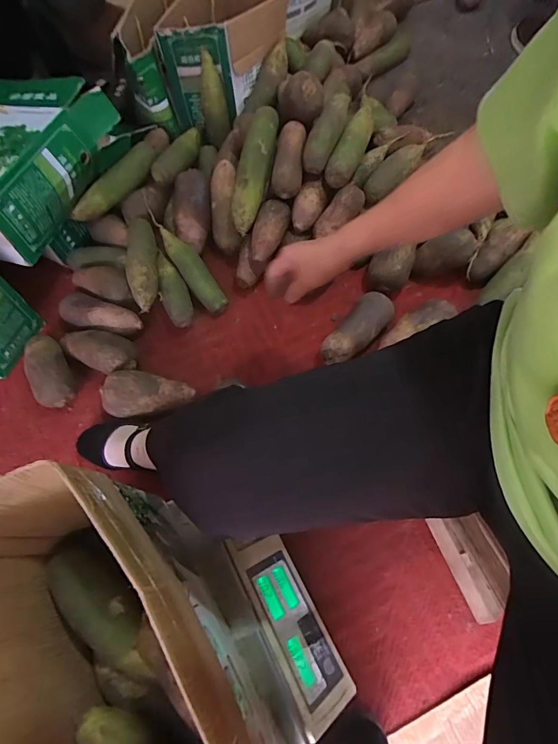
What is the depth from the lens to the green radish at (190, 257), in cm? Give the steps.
Opposite edges: (146, 199), (220, 312)
Real span across the view ≈ 27.7 cm
Span in the image = √((220 − 146)² + (312 − 199)²) = 135 px
Focal length ≈ 390 px
Distance from the camera = focal length × real span ÷ span in the image = 390 × 27.7 ÷ 135 = 80.0 cm
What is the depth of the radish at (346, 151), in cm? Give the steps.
Opposite edges: (371, 107), (330, 187)
Real span across the view ≈ 17.9 cm
Span in the image = √((371 − 330)² + (187 − 107)²) = 90 px
Distance from the camera = focal length × real span ÷ span in the image = 390 × 17.9 ÷ 90 = 77.6 cm
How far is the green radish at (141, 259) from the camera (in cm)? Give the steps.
Opposite edges: (140, 218), (142, 312)
Real span across the view ≈ 18.7 cm
Span in the image = √((142 − 140)² + (312 − 218)²) = 94 px
Distance from the camera = focal length × real span ÷ span in the image = 390 × 18.7 ÷ 94 = 77.6 cm
